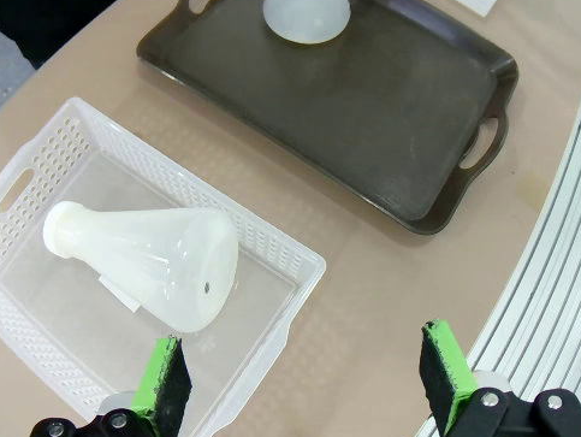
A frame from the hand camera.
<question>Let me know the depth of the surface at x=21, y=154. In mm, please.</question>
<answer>approx. 350 mm</answer>
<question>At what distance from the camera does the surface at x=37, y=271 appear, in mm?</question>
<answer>approx. 390 mm</answer>
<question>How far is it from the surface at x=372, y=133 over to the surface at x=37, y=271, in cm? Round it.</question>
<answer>approx. 38 cm</answer>
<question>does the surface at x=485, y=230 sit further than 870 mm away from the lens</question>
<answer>no</answer>
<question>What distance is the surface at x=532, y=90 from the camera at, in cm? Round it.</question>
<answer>approx. 50 cm</answer>
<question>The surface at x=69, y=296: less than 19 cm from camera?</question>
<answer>no</answer>
